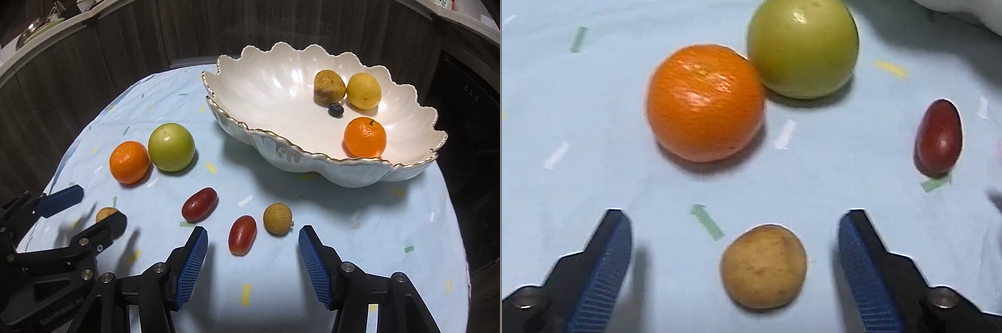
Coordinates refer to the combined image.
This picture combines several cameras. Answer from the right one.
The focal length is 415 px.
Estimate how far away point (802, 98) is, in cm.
17.0
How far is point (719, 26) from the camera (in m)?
0.21
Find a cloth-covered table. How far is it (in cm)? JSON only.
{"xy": [523, 30], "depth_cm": 21.5}
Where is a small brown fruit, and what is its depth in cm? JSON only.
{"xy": [763, 267], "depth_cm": 11.2}
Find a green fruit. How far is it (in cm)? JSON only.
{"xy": [802, 42], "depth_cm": 15.3}
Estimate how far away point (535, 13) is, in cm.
22.4
